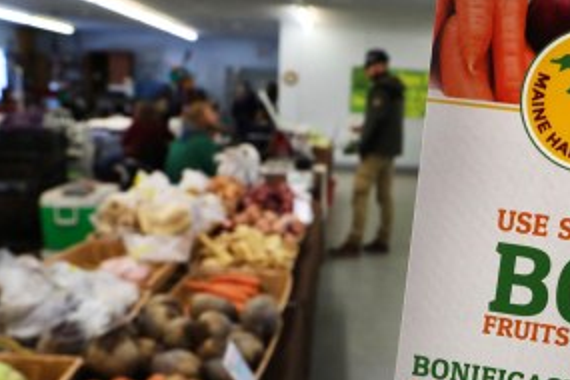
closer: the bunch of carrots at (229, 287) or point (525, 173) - Point (525, 173).
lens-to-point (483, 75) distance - 4.1 ft.
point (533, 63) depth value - 4.0 ft.
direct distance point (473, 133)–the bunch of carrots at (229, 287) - 6.2 ft.
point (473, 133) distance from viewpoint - 4.1 ft.
